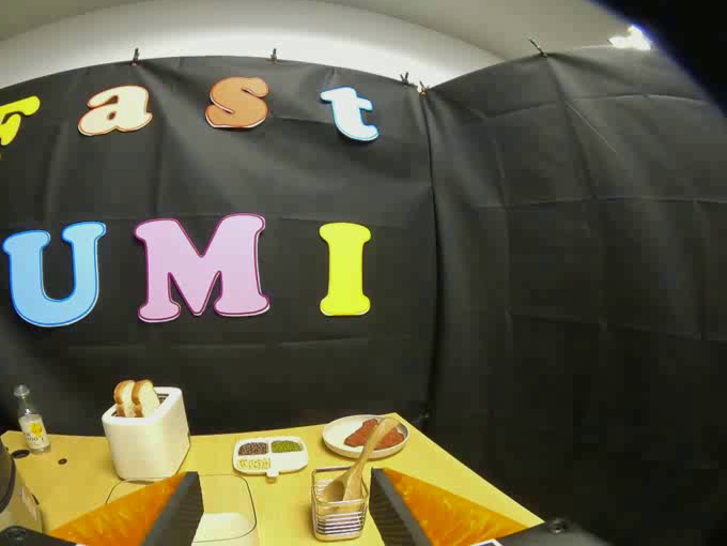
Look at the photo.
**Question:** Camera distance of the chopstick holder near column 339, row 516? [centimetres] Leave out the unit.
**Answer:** 34

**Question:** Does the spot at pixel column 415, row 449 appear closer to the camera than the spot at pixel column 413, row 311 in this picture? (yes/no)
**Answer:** yes

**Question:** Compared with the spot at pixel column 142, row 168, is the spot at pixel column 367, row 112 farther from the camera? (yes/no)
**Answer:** yes

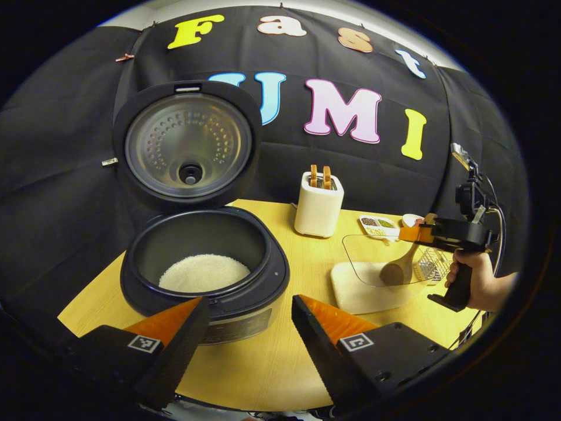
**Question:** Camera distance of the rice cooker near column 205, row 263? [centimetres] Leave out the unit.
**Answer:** 33

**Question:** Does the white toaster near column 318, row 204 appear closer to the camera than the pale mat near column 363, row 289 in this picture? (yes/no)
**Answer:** no

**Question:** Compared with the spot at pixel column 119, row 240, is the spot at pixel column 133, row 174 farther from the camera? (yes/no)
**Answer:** no

